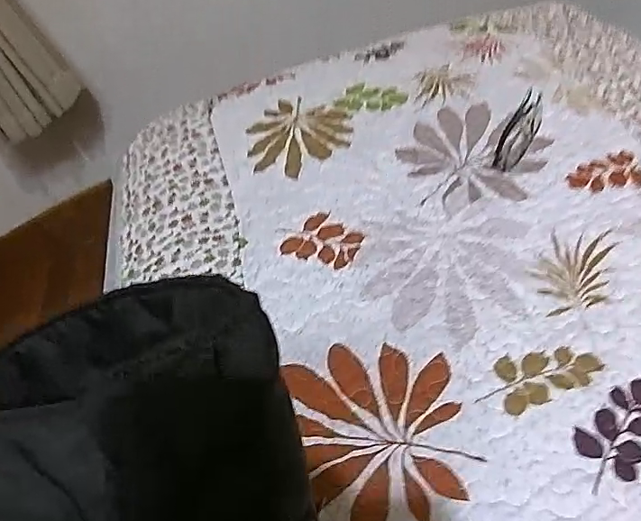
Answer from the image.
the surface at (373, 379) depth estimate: 44.7 cm
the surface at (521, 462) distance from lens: 37.4 cm
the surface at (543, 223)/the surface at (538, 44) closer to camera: the surface at (543, 223)
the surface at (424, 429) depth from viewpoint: 40.7 cm
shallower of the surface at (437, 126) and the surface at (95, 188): the surface at (437, 126)
